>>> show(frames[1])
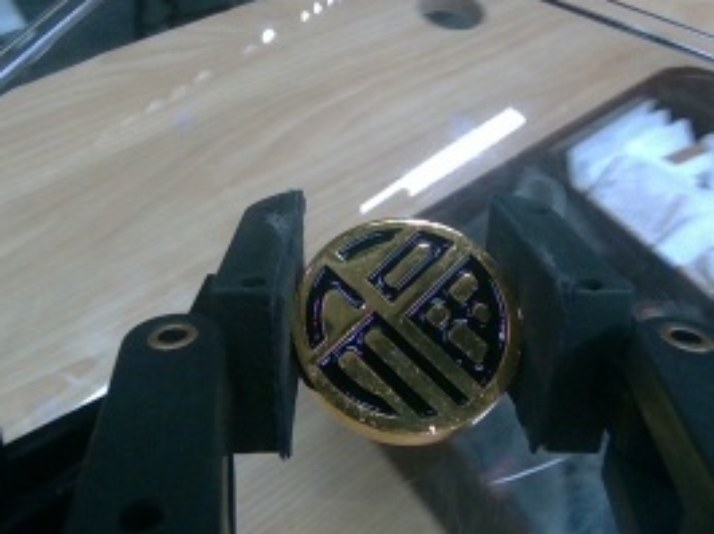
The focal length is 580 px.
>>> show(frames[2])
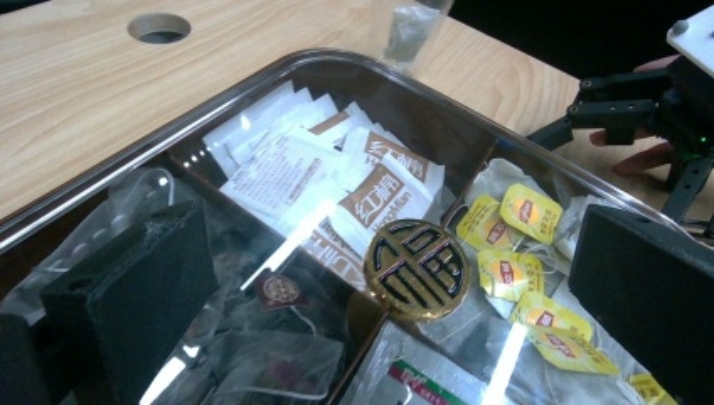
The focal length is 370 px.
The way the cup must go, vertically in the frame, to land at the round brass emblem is down.
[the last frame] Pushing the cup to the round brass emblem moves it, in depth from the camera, closer
